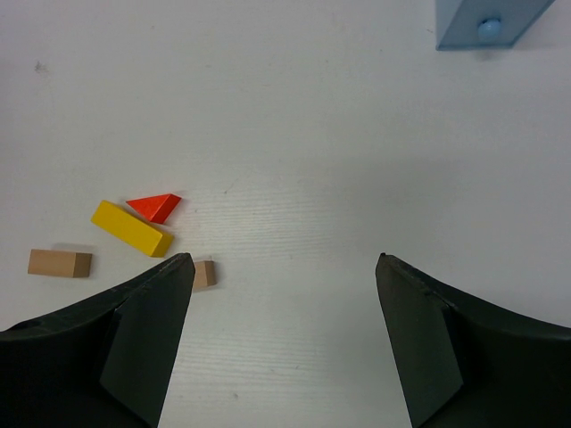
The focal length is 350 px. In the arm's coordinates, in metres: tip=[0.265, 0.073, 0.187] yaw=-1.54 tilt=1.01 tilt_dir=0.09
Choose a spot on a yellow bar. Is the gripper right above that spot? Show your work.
Yellow bar: at (152, 241)
Spot straight below the gripper: (306, 264)
Error right in the image ≈ -0.144 m
Error up in the image ≈ 0.021 m
Image right, in the arm's axes = (cos(yaw), sin(yaw)) = (cos(-1.54), sin(-1.54)) = (0.031, -1.000)
Image up, in the arm's axes = (-sin(yaw), cos(yaw)) = (1.000, 0.031)
Move = error right × image right + error up × image up = -0.144 × (0.031, -1.000) + 0.021 × (1.000, 0.031) = (0.017, 0.145) m
New position = tip + move = (0.265, 0.073) + (0.017, 0.145) = (0.282, 0.218) m
Distance to move = √(0.017² + 0.145²) = 0.146 m
Lined up (within 0.02 m)? 0.146 ≥ 0.02, so no
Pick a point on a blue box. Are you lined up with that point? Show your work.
Blue box: at (468, 24)
Spot straight below the gripper: (306, 264)
Error right in the image ≈ 0.152 m
Error up in the image ≈ 0.209 m
Image right, in the arm's axes = (cos(yaw), sin(yaw)) = (cos(-1.54), sin(-1.54)) = (0.031, -1.000)
Image up, in the arm's axes = (-sin(yaw), cos(yaw)) = (1.000, 0.031)
Move = error right × image right + error up × image up = 0.152 × (0.031, -1.000) + 0.209 × (1.000, 0.031) = (0.214, -0.146) m
New position = tip + move = (0.265, 0.073) + (0.214, -0.146) = (0.479, -0.073) m
Distance to move = √(0.214² + (-0.146)²) = 0.259 m
Lined up (within 0.02 m)? 0.259 ≥ 0.02, so no
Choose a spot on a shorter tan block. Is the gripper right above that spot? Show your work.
Shorter tan block: at (46, 262)
Spot straight below the gripper: (306, 264)
Error right in the image ≈ -0.254 m
Error up in the image ≈ 0.003 m
Image right, in the arm's axes = (cos(yaw), sin(yaw)) = (cos(-1.54), sin(-1.54)) = (0.031, -1.000)
Image up, in the arm's axes = (-sin(yaw), cos(yaw)) = (1.000, 0.031)
Move = error right × image right + error up × image up = -0.254 × (0.031, -1.000) + 0.003 × (1.000, 0.031) = (-0.005, 0.254) m
New position = tip + move = (0.265, 0.073) + (-0.005, 0.254) = (0.260, 0.327) m
Distance to move = √((-0.005)² + 0.254²) = 0.254 m
Lined up (within 0.02 m)? 0.254 ≥ 0.02, so no
